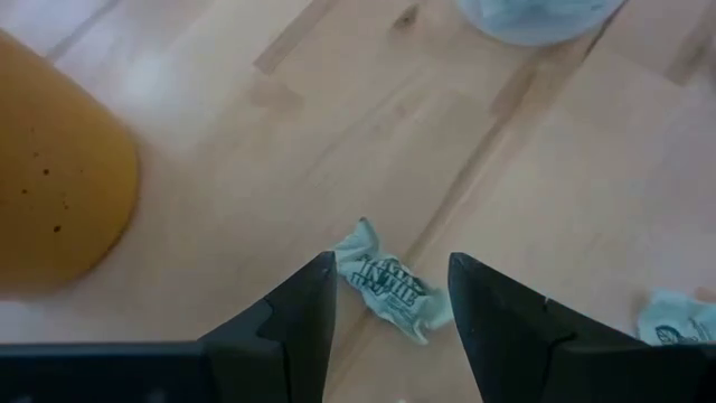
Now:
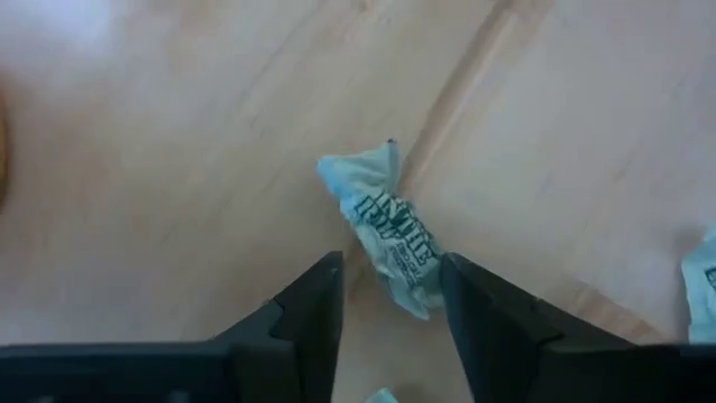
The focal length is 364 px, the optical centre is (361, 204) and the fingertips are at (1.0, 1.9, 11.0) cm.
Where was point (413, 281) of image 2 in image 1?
[409, 318]
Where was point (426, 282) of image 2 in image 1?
[422, 313]
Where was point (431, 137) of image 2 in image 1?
[443, 214]
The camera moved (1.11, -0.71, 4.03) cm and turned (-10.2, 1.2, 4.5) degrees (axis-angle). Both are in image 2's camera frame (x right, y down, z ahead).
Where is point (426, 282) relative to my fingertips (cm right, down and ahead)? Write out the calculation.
Same point in image 1: (422, 313)
Lens distortion: small
With the camera's turn undone = (422, 313) rotated by (10.2, -1.2, -4.5) degrees = (418, 241)
Disparity in y = 241 − 282 = -41 px
Pixels from centre = 241 − 204 = 37 px
Depth = (focal length × move down − pixels from centre × move ahead) / disparity = (364 × (-0.71) − 37 × 4.03) / (-41) = (-258.44 − 149.11) / (-41) = -407.55 / (-41) = 9.9 cm
Right of the camera = (x − centre x) × depth / focal length = (426 − 361) × 9.9 / 364 = 1.8 cm
Down from the camera = (y − centre y) × depth / focal length = (282 − 204) × 9.9 / 364 = 2.1 cm
From the fingertips = (right, down, depth) − fingertips = (1.8, 2.1, 9.9) − (1.0, 1.9, 11.0) = (0.8, 0.2, -1.1) cm
Between the fingers? yes
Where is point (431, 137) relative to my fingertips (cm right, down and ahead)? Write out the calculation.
Same point in image 1: (443, 214)
Lens distortion: small
With the camera's turn undone = (443, 214) rotated by (10.2, -1.2, -4.5) degrees = (434, 143)
Disparity in y = 143 − 137 = 6 px, too small to triangulate
Depth ≈ 11.6 cm
Right of the camera = (x − centre x) × depth / focal length = (431 − 361) × 11.6 / 364 = 2.2 cm
Down from the camera = (y − centre y) × depth / focal length = (137 − 204) × 11.6 / 364 = -2.1 cm
From the fingertips = (right, down, depth) − fingertips = (2.2, -2.1, 11.6) − (1.0, 1.9, 11.0) = (1.2, -4.0, 0.6) cm
Between the fingers? no
